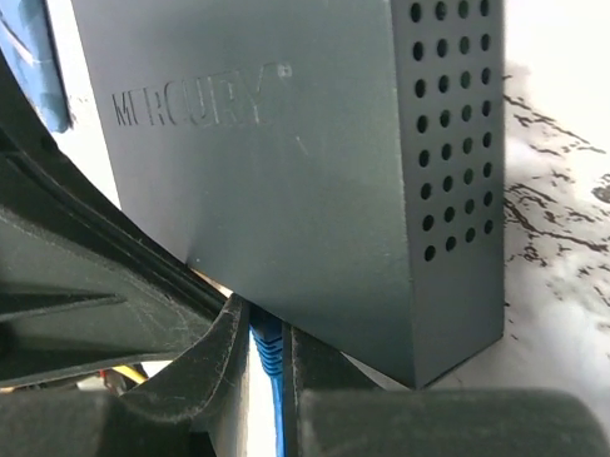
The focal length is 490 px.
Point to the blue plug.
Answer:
[267, 349]

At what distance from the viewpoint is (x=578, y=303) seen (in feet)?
0.27

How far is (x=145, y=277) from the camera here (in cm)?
14.0

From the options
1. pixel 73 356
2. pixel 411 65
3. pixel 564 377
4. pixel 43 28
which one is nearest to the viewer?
pixel 411 65

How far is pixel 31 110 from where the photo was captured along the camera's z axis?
0.480ft

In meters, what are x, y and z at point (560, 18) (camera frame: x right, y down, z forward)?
(0.037, -0.030, 0.071)

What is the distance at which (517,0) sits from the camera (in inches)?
2.97

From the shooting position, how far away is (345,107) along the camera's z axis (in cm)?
7.3

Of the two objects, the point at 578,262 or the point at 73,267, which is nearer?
the point at 578,262

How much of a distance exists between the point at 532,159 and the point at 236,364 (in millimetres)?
62

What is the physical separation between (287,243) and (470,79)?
45 mm

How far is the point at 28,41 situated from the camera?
1.070 feet

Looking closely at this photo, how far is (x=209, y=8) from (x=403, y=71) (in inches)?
1.91

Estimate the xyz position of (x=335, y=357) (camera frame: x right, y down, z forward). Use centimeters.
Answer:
(0.6, 2.5, 9.4)

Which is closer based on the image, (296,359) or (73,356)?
(296,359)

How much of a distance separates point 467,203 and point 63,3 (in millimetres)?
286

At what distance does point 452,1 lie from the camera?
6.8cm

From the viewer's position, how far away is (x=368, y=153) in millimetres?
72
